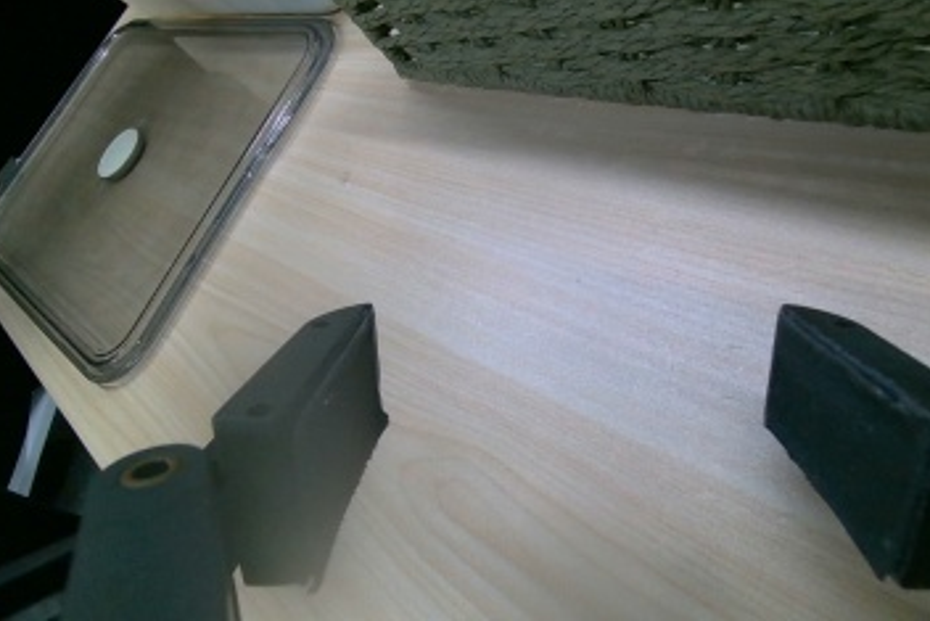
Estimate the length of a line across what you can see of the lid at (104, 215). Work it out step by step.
Actual span ≈ 20.4 cm
Endpoints: (38, 323), (225, 22)
Apparent span = √((225 − 38)² + (323 − 22)²) = 354 px
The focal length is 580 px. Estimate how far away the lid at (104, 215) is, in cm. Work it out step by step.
Distance = focal length × actual span / apparent span = 580 × 20.4 / 354 = 33.4 cm
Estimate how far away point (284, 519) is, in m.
0.07
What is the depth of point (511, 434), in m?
0.15
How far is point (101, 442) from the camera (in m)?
0.24
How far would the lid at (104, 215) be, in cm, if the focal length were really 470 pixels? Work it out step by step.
Distance = focal length × actual span / apparent span = 470 × 20.4 / 354 = 27.1 cm
